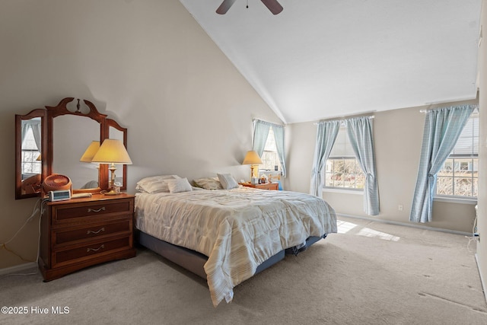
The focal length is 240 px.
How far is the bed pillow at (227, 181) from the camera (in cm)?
417.6
